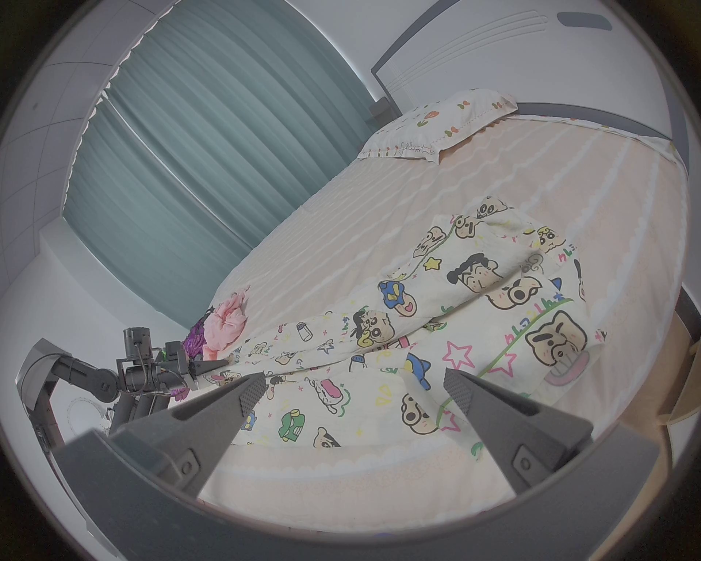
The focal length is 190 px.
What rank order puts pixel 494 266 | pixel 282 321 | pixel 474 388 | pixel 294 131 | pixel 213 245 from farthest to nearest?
1. pixel 213 245
2. pixel 294 131
3. pixel 282 321
4. pixel 494 266
5. pixel 474 388

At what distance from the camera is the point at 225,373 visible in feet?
1.012

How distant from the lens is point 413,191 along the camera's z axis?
1.287 ft

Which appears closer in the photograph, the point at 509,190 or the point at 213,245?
the point at 509,190

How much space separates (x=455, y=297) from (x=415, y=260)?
3.16 inches

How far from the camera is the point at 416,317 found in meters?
0.184

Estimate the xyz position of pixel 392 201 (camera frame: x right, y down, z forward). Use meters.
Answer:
(0.101, -0.190, 0.427)

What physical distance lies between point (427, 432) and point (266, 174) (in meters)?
1.727

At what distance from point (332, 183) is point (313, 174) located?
1.631 ft

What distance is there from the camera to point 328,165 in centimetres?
140.4

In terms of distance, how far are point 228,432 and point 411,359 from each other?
0.476 ft

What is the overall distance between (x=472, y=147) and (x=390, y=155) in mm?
378

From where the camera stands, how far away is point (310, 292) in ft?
1.292

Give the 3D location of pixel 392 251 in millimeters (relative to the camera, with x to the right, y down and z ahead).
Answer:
(71, -49, 314)

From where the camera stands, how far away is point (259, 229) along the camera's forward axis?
5.176ft

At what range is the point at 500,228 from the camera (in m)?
0.166

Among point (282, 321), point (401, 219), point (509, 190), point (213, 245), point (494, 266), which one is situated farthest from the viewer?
point (213, 245)

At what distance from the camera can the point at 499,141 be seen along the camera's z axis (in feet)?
1.018

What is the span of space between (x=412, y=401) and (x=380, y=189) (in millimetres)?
537

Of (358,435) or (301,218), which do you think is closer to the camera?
(358,435)

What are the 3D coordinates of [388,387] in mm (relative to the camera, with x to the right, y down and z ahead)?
(39, 110, 178)

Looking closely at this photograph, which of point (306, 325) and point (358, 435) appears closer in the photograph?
point (358, 435)

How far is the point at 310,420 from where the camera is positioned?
197 millimetres
